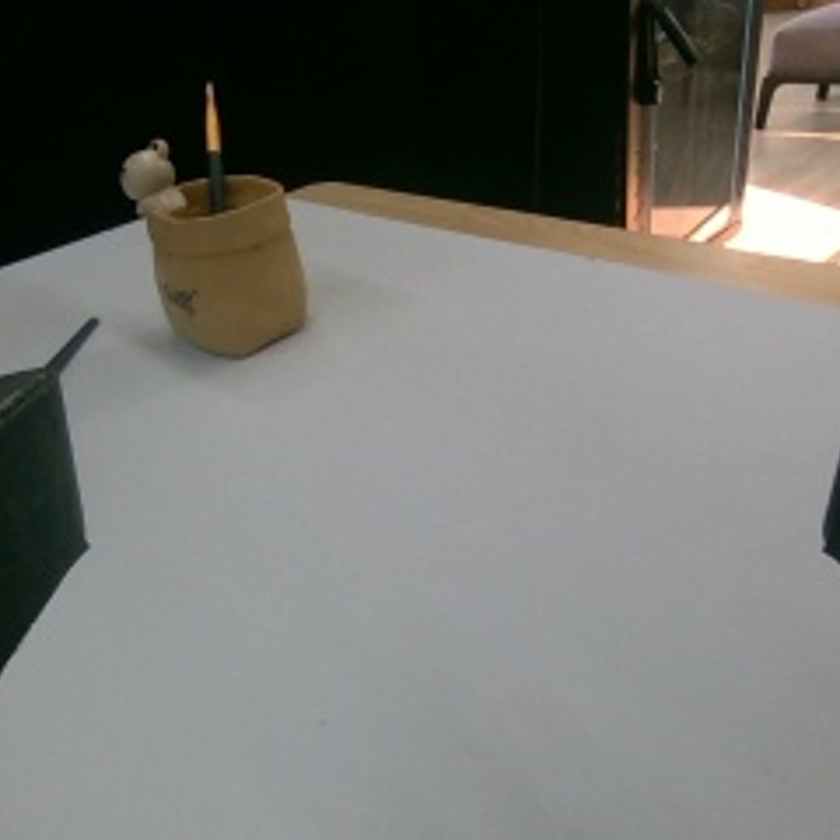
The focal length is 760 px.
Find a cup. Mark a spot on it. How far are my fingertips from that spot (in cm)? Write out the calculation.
Where the fingertips would meet: pixel (471, 463), depth ≈ 11.2 cm
Cup: pixel (229, 274), depth ≈ 37.6 cm
Ahead = object depth - fingertip depth = 37.6 - 11.2 = 26.4 cm
Right of the fingertips ≈ -9.9 cm
Down from the fingertips ≈ -7.8 cm
Distance = √(ahead² + right² + down²) = √(26.4² + (-9.9)² + (-7.8)²) = 29.3 cm
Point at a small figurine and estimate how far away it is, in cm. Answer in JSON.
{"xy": [148, 176], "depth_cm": 37.9}
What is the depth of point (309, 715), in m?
0.206
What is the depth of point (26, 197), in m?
1.168
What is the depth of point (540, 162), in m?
1.502
